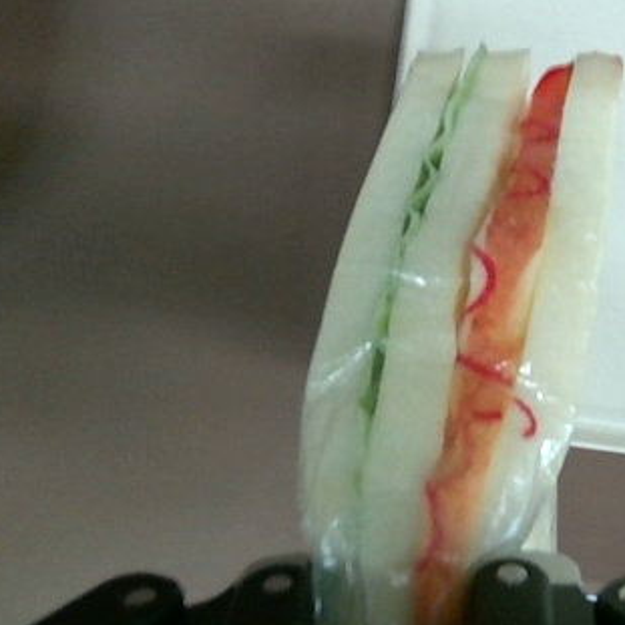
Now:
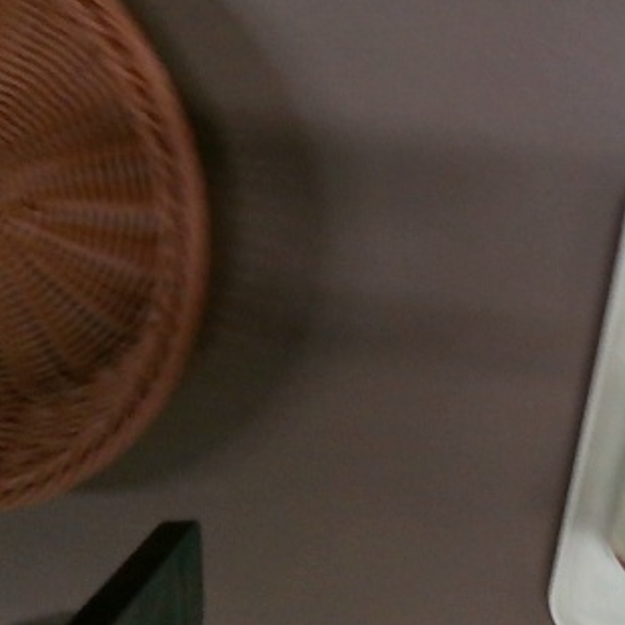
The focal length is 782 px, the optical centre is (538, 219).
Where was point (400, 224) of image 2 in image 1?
out of view
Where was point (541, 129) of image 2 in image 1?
out of view
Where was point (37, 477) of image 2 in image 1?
out of view
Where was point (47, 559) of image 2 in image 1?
out of view
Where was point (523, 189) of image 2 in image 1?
out of view
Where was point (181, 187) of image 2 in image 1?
out of view
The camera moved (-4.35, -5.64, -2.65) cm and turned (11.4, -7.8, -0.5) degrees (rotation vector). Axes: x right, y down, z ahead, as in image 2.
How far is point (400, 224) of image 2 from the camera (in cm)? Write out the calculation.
Same point in image 1: out of view, so can't triangulate
Estimated depth ≈ 38.4 cm
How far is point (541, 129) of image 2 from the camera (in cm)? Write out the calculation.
Same point in image 1: out of view, so can't triangulate
Estimated depth ≈ 37.2 cm
